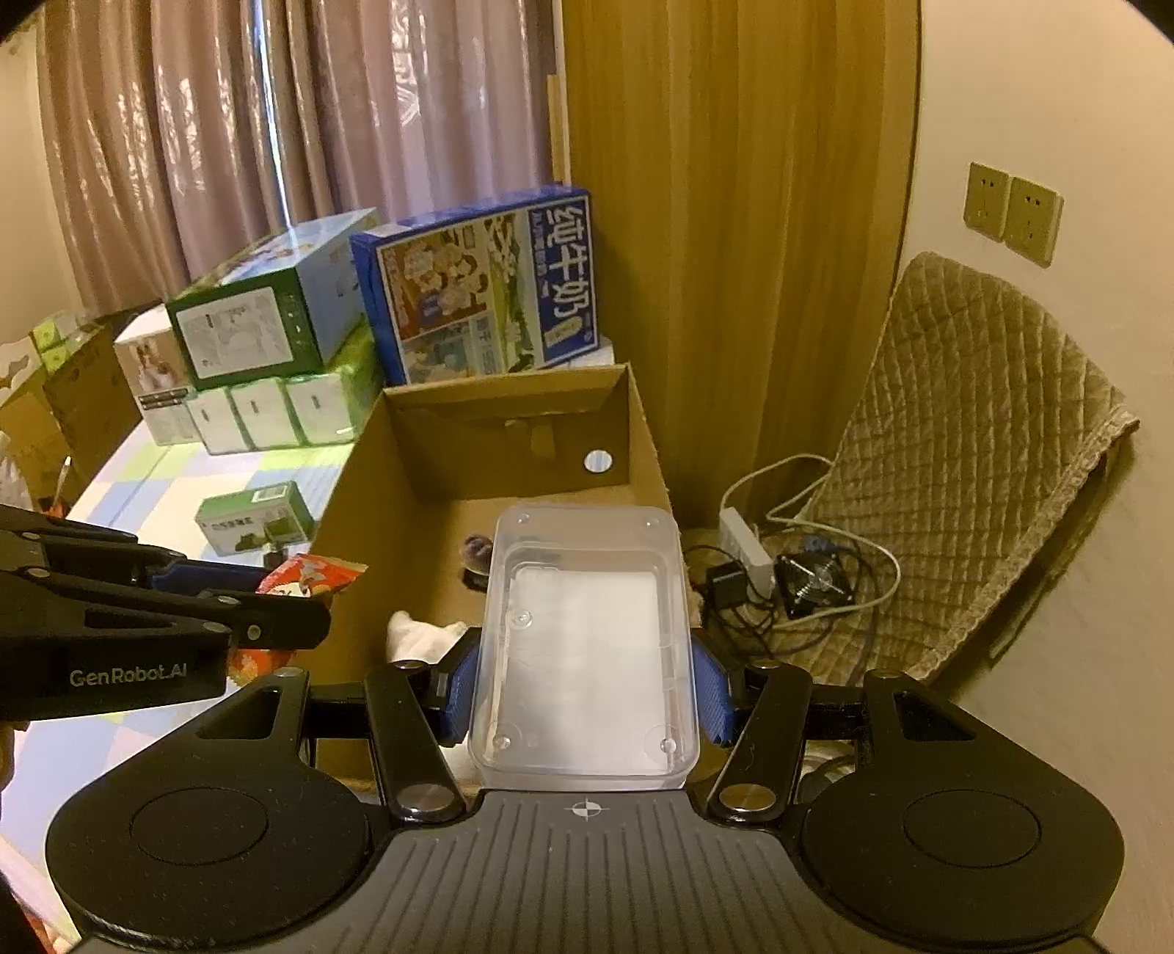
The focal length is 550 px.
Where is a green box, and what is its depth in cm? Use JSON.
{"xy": [238, 521], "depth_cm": 46.5}
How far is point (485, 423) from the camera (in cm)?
47.0
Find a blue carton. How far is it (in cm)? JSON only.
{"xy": [486, 286], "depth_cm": 59.6}
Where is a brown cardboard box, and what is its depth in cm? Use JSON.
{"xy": [442, 459], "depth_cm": 49.1}
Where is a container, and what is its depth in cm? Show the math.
Pixel: (585, 700)
Opposite edges: (481, 645), (690, 651)
Size in pixels = sqrt((690 - 481)^2 + (651 - 645)^2) = 209 px
Physical size ≈ 4.9 cm
Depth = focal length * physical size / size in pixels = 550 * 4.9 / 209 = 12.9 cm
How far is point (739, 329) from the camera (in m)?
0.79
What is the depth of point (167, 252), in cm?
124.8
